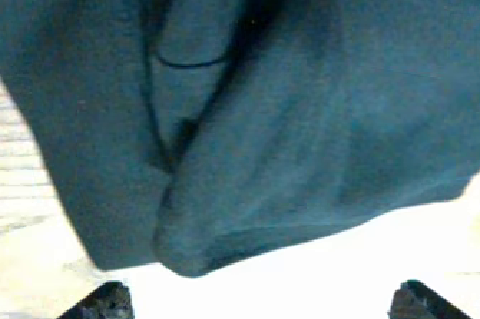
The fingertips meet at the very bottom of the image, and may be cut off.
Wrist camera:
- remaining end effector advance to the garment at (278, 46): 7.9 centimeters
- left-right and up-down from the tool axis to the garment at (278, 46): right: 0.5 centimeters / up: 3.3 centimeters
